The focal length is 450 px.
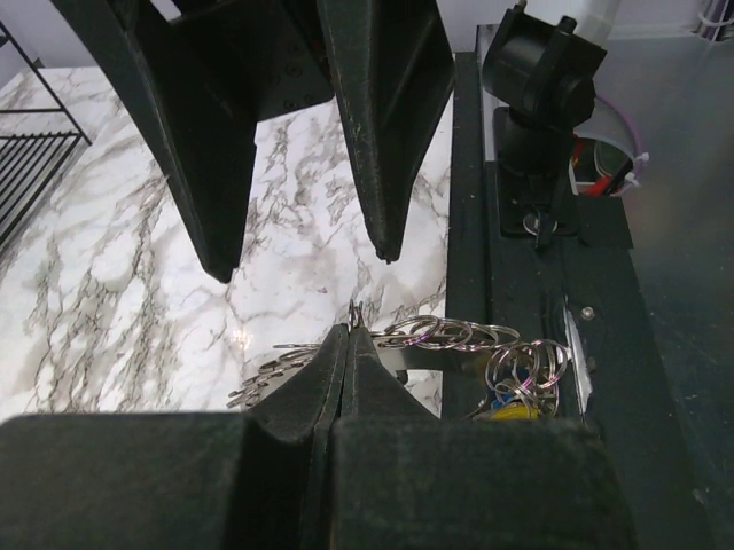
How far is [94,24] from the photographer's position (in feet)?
0.432

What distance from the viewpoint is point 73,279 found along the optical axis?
1.453 feet

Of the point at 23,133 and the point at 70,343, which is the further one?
the point at 23,133

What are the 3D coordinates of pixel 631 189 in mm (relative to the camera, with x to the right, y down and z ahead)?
(256, -89, 436)

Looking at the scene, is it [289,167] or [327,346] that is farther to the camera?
[289,167]

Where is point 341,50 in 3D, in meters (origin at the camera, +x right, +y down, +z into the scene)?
(-0.008, -0.060, 0.116)

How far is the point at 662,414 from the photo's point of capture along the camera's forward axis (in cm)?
30.8

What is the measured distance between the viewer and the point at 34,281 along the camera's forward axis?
0.446m

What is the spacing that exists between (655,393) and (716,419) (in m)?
0.038

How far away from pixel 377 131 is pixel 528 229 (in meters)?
0.323

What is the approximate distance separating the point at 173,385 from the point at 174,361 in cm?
2.2

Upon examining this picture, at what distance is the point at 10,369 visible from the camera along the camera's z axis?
15.20 inches

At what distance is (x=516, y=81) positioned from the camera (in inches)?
14.42

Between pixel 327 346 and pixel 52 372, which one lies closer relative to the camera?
pixel 327 346

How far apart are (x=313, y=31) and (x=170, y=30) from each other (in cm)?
4.8

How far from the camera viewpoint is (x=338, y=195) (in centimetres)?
47.6

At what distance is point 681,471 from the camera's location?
0.938 ft
